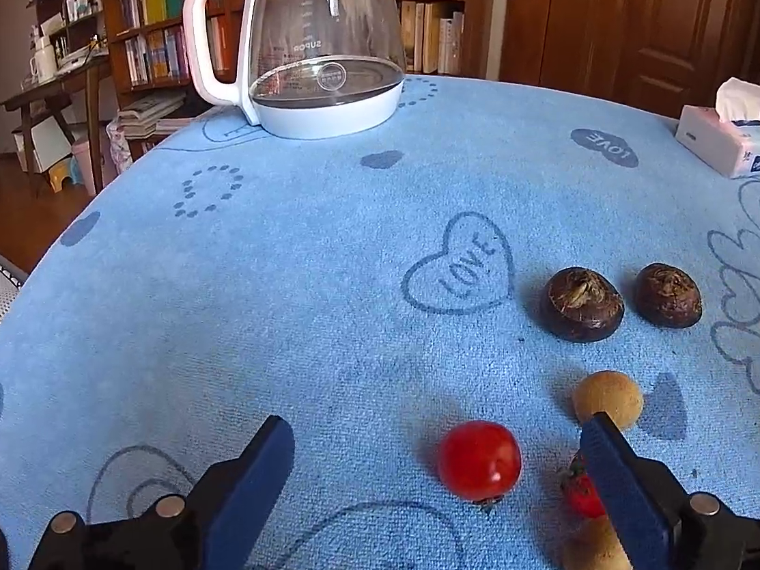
Say the depth of the tissue pack @ column 732, row 145. (Unit: centimetres) -> about 33.3 centimetres
Give your best guess for how wide the red tomato @ column 479, row 460 is. (Unit: centimetres) -> about 2.9 centimetres
Tell me: the blue tablecloth @ column 319, row 299 or the red tomato @ column 479, row 460, which is nearer the camera? -> the red tomato
